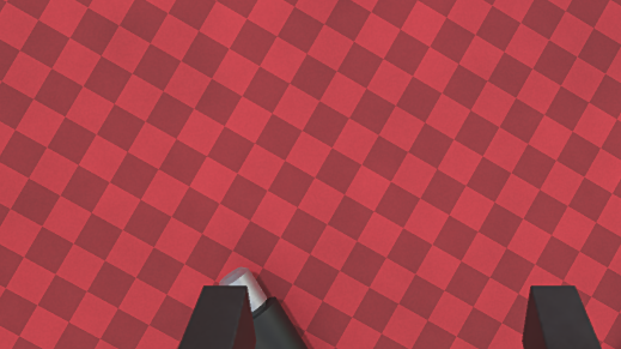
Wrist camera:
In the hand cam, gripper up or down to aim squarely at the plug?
down
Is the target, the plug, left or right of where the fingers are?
left
